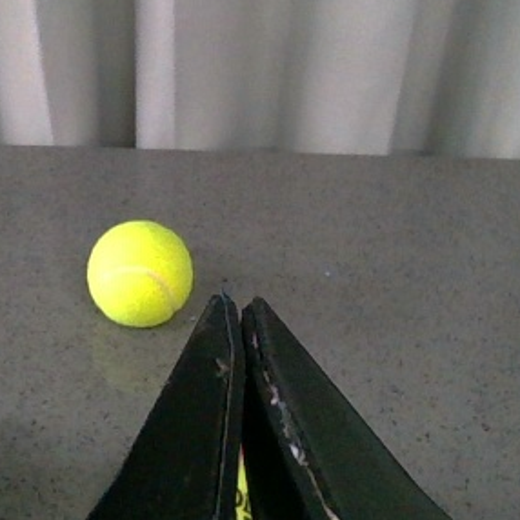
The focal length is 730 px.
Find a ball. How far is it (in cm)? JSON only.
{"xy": [139, 262], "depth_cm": 45.0}
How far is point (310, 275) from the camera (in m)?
0.53
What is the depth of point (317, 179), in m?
0.65
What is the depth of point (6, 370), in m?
0.44
